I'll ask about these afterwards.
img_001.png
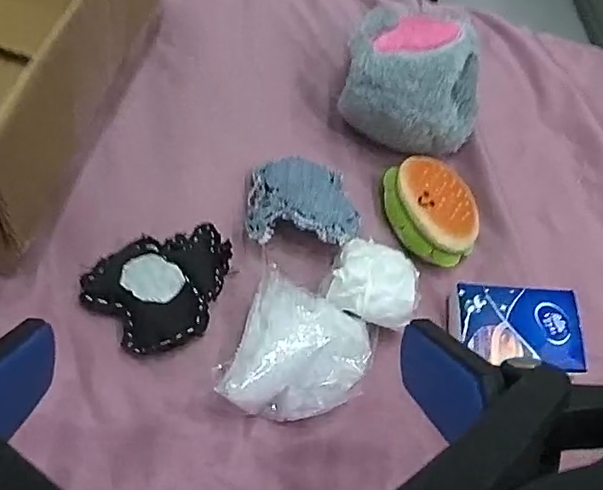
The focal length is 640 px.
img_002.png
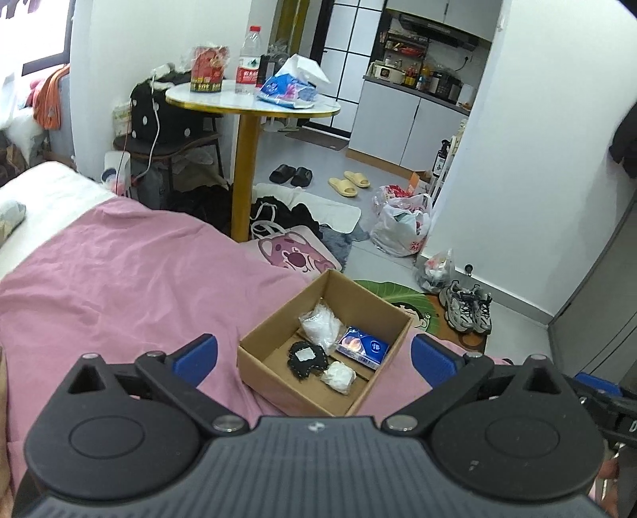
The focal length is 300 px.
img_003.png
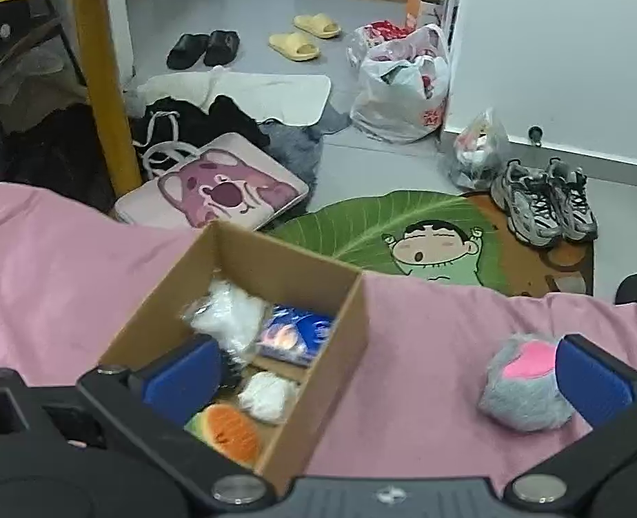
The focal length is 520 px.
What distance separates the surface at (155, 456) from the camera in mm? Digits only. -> 72
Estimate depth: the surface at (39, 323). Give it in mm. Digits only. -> 491
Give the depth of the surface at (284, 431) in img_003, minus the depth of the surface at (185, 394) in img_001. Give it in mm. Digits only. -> 64
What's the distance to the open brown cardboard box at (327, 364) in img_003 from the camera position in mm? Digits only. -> 383
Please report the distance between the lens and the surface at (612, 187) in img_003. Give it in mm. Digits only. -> 1348
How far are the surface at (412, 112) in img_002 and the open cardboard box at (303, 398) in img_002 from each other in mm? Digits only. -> 2374
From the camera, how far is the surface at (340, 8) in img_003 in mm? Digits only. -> 2172
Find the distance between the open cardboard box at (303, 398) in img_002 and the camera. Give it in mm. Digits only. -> 293
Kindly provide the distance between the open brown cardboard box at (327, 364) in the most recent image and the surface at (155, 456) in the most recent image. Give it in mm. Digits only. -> 317
